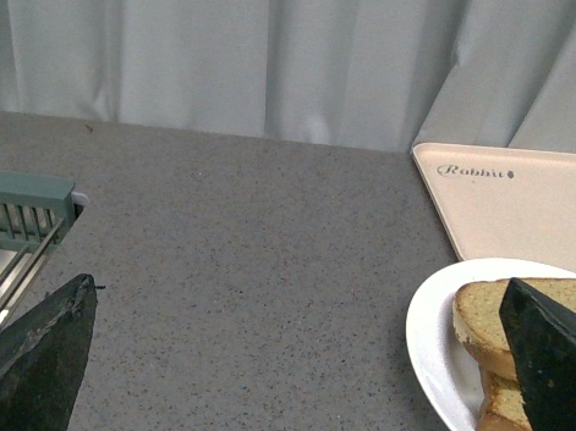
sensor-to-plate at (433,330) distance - 38.2 cm.
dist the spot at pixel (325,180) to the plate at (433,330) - 27.0 cm.
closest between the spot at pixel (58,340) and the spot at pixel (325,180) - The spot at pixel (58,340).
